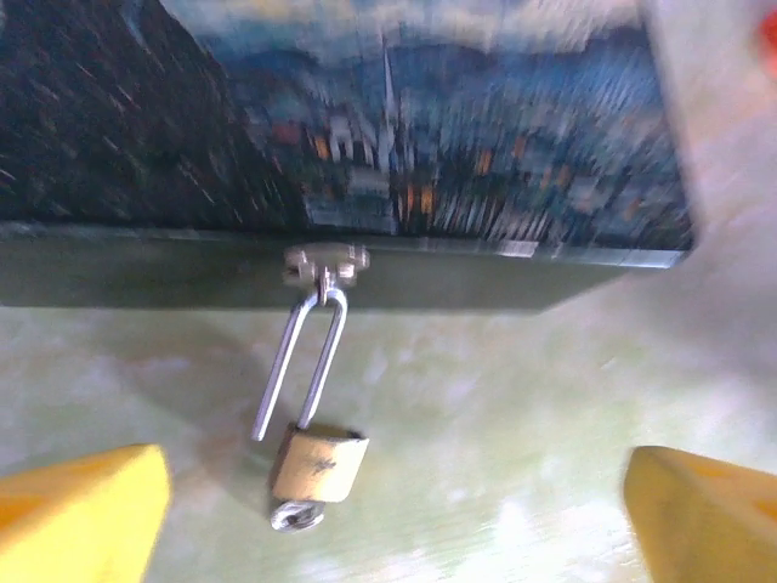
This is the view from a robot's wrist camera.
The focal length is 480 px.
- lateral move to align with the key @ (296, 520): Left 3.7cm.
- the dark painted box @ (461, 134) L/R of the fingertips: Right.
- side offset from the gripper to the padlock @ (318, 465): Left 2.7cm.
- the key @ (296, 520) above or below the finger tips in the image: Below.
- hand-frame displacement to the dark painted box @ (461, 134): Right 1.9cm, up 4.4cm, forward 7.9cm.
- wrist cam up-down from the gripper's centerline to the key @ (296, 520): Down 9.0cm.
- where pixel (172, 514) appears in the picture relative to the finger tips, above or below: Below.
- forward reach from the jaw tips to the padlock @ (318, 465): 4.9cm.
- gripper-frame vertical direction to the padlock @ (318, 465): Down.
